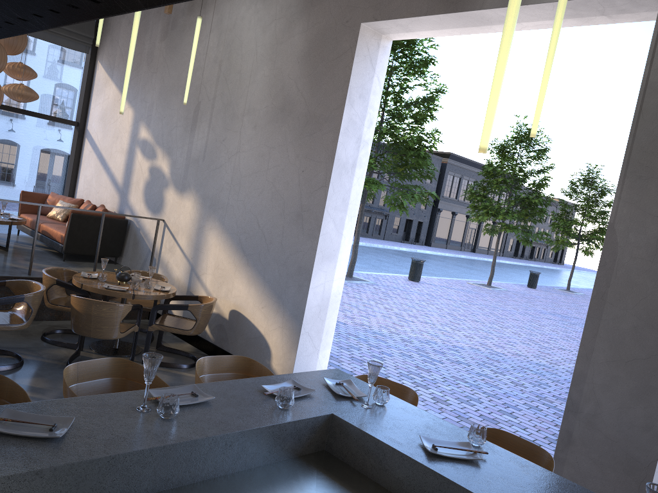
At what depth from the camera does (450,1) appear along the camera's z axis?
4806 millimetres

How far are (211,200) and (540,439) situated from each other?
15.4 feet

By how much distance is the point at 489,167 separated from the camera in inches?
840

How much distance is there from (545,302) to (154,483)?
21.0 metres

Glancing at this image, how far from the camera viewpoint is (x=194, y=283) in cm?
714

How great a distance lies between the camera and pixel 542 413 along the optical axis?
285 inches

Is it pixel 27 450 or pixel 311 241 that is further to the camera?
pixel 311 241

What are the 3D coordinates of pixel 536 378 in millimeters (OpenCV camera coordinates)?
(3304, 2099, 9057)

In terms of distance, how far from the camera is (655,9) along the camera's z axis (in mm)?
3978

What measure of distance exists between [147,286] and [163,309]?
376 millimetres

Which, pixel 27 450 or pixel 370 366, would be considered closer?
pixel 27 450

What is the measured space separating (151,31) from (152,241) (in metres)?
3.17

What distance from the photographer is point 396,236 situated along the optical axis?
44.5 meters

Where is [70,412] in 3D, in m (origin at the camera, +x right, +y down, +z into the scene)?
(-0.98, 0.63, 2.16)

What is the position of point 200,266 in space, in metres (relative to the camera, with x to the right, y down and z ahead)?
(-1.59, 0.24, 7.08)

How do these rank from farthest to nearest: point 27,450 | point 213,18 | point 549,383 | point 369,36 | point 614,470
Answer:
point 549,383 > point 213,18 > point 369,36 > point 614,470 > point 27,450

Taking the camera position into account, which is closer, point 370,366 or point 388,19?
point 370,366

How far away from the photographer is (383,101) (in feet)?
50.5

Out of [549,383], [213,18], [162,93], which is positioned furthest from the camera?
[549,383]

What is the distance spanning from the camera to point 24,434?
191 centimetres

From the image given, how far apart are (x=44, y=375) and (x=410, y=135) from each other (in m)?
12.0

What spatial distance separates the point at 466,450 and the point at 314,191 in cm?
366

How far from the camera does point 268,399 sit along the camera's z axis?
2.69m
